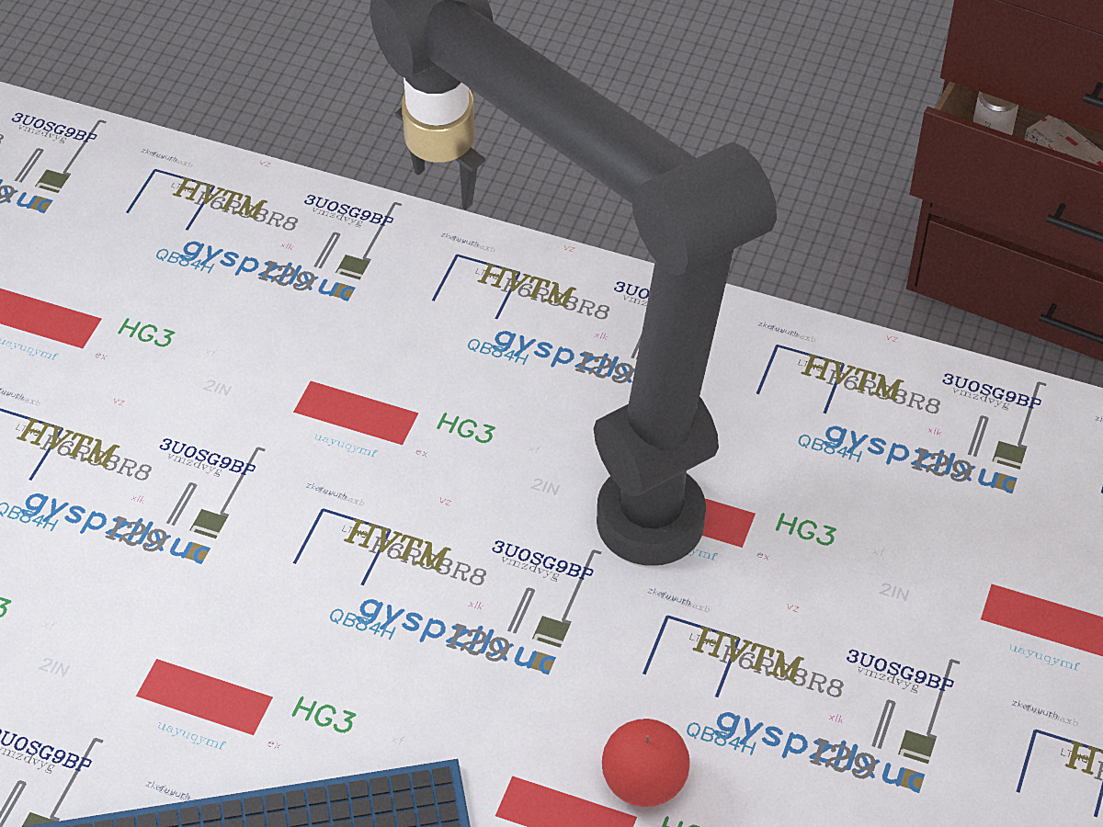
* **the spot at x=693, y=497 camera range:** 2.35 m
* **the spot at x=22, y=510 camera range:** 2.38 m
* **the spot at x=113, y=30 camera range:** 3.87 m
* **the spot at x=37, y=16 camera range:** 3.89 m
* **the spot at x=681, y=624 camera range:** 2.30 m
